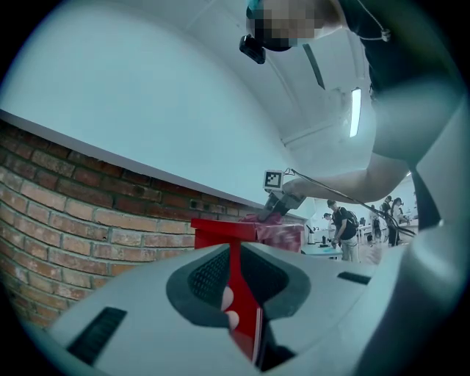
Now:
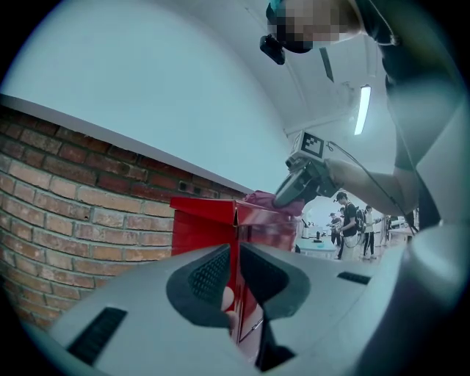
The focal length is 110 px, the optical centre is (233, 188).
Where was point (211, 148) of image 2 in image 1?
[218, 169]
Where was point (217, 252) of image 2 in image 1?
on the gripper
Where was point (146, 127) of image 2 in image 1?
[161, 154]
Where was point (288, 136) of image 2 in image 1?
[285, 146]
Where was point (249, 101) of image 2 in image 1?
[247, 118]
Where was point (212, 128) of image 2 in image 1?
[217, 150]
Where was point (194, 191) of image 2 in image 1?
[204, 208]
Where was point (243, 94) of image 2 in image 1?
[241, 111]
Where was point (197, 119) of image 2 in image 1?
[204, 143]
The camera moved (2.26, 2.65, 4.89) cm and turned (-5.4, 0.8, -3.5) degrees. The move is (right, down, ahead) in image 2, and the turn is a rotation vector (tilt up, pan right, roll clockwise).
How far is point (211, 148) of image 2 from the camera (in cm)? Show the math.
Same point in image 1: (218, 169)
Lens distortion: small
Without the rotation = (218, 169) rotated by (5.4, -0.8, 3.5) degrees = (218, 157)
Disparity in y = 157 − 148 = 9 px, too small to triangulate
Estimated depth ≈ 44.1 cm
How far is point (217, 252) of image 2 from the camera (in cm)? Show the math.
Same point in image 1: it moves with the camera, so can't triangulate
Estimated depth ≈ 8.6 cm
